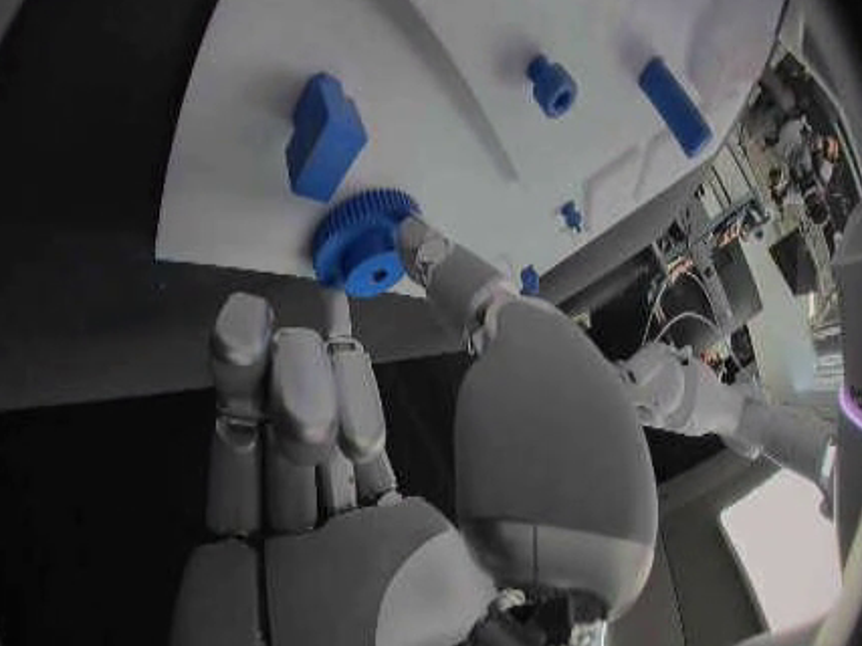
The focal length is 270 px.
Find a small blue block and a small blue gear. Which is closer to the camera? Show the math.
Small blue block: at (330, 134), depth ≈ 5.6 cm
Small blue gear: at (354, 249), depth ≈ 12.1 cm
Compare the depths: 5.6 < 12.1
Answer: small blue block
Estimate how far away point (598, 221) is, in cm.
23.4
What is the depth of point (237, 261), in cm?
11.3
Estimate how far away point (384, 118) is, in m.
0.085
